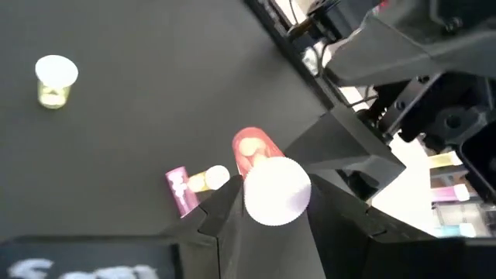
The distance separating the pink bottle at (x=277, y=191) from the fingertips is 1.4 cm.
